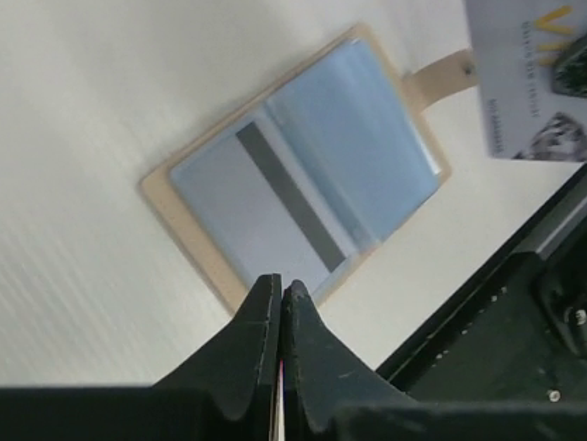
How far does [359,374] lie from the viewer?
85 mm

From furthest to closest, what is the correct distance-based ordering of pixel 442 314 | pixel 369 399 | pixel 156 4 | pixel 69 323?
pixel 442 314, pixel 156 4, pixel 69 323, pixel 369 399

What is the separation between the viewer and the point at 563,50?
0.638 feet

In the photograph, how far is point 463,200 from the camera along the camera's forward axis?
1.112 feet

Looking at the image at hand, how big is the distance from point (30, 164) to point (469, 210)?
24.7cm

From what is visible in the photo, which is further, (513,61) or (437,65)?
(437,65)

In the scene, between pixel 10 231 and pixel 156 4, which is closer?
pixel 10 231

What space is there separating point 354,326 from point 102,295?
13.3cm

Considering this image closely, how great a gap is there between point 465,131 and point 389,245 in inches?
3.63

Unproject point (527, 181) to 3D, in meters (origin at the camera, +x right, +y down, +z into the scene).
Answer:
(0.154, -0.026, 0.367)

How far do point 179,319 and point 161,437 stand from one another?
0.227 m

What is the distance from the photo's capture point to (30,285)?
22.4 centimetres

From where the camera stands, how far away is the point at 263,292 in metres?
0.131

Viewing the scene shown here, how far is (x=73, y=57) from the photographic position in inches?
9.32

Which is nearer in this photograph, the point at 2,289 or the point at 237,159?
the point at 2,289

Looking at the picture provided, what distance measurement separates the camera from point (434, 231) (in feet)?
1.072

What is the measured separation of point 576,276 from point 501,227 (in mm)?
67

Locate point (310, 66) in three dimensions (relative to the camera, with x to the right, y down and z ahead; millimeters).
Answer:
(9, -81, 289)

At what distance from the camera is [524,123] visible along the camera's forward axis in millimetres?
219

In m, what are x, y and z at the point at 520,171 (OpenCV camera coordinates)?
(0.149, -0.032, 0.365)

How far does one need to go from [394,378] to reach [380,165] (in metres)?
0.119

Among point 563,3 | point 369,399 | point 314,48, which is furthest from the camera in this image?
point 314,48

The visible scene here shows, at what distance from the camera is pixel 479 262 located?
34.3 cm
